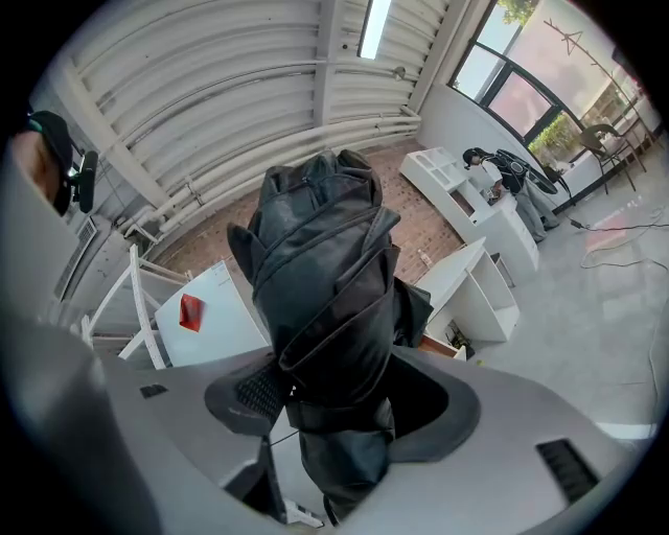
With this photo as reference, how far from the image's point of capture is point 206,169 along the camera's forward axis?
1288 mm

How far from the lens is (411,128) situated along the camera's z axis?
6.884ft

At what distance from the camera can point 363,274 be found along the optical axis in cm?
8.4

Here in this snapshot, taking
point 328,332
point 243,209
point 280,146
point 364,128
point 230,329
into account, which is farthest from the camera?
point 364,128

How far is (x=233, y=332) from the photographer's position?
1.999 feet

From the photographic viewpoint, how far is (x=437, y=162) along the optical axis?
5.758 ft

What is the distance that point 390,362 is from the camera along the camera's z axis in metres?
0.09

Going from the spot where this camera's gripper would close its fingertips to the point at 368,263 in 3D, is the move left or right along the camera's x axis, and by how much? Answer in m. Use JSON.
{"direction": "right", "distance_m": 0.024}

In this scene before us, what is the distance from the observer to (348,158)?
3.73 inches

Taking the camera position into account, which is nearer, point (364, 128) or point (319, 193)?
point (319, 193)

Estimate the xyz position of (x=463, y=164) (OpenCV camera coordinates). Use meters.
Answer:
(2.097, -1.724, 1.932)

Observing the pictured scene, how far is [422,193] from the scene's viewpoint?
1938 mm

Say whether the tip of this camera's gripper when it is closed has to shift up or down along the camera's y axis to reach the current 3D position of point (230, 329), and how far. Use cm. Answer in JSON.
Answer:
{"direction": "down", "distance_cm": 22.2}

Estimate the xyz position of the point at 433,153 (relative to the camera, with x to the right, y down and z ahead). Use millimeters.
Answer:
(1424, -1709, 1829)

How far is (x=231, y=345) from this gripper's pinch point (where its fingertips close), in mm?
727

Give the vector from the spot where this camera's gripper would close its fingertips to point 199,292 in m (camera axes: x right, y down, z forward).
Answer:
(-0.667, 0.062, 0.524)

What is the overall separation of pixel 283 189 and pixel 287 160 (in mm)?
1896

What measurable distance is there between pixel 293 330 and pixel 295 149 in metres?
1.98

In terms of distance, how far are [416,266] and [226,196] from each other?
212.4cm

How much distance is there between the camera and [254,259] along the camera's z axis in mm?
90

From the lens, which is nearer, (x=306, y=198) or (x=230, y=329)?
(x=306, y=198)

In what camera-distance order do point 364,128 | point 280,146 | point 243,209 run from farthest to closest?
point 364,128
point 243,209
point 280,146

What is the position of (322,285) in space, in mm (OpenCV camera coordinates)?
(-7, 9, 78)

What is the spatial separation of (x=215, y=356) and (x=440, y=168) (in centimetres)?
284.8

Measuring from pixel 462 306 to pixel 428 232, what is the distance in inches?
38.42

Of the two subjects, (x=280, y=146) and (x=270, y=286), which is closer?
(x=270, y=286)

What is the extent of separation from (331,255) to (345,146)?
2364mm
